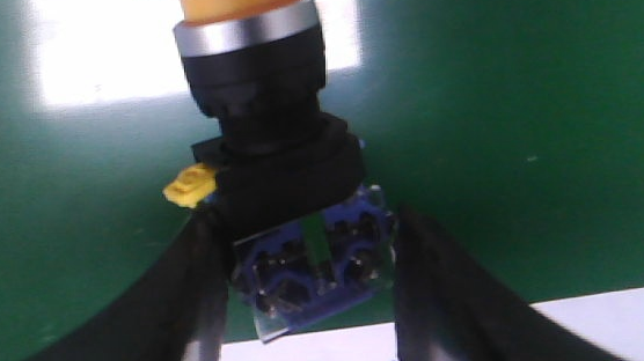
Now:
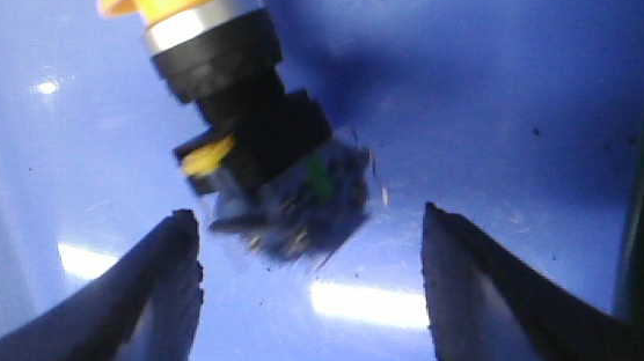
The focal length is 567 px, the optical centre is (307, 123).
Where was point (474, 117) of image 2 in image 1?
out of view
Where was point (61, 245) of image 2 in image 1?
out of view
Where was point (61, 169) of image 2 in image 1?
out of view
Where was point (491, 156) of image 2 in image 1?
out of view
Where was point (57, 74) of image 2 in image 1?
out of view
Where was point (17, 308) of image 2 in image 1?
out of view
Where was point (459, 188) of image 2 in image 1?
out of view
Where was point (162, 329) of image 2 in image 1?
on the gripper
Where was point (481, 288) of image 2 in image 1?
on the gripper
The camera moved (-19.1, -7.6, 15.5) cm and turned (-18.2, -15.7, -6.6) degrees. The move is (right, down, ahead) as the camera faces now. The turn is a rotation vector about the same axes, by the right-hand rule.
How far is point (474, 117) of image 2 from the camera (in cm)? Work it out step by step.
In image 1: out of view, so can't triangulate
Estimated depth ~ 15.1 cm
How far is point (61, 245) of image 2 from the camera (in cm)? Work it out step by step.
In image 1: out of view, so can't triangulate
Estimated depth ~ 21.0 cm
